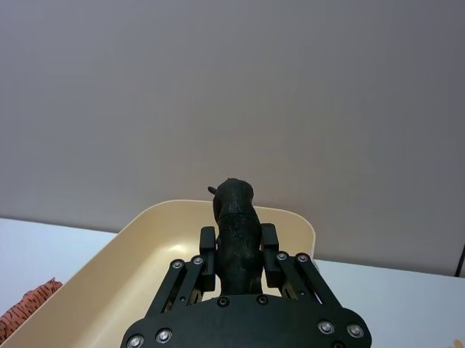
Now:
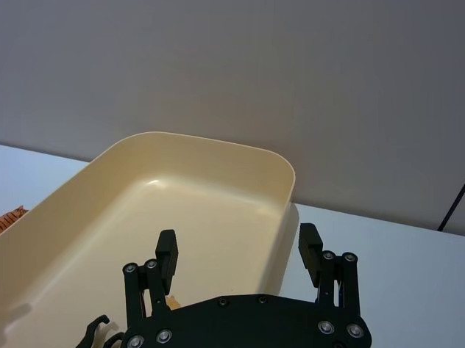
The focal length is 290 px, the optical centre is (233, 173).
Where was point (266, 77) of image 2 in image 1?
[280, 147]
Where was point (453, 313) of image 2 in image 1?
out of view
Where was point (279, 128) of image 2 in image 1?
[294, 190]
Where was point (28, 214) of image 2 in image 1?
[65, 285]
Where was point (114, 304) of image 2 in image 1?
out of view
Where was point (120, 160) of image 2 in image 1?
[145, 228]
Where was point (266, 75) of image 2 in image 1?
[280, 146]
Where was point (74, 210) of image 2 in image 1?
[105, 279]
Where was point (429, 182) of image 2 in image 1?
[435, 230]
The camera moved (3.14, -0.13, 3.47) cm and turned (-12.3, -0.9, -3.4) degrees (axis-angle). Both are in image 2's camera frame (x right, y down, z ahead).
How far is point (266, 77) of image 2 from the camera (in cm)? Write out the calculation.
Same point in image 1: (280, 147)
Lens distortion: small
Without the rotation = (280, 147) rotated by (12.3, 0.9, 3.4) degrees = (290, 85)
Shift in x = 290 - 266 = 24 px
Pixels from centre = 290 - 233 = 57 px
Depth = (focal length * move right - pixels from centre * move ahead) / shift = (290 * 3.14 - 57 * 3.47) / 24 = (910.6 - 197.79) / 24 = 712.81 / 24 = 29.7 cm
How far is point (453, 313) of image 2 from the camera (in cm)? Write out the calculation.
Same point in image 1: out of view, so can't triangulate
Estimated depth: about 27.3 cm
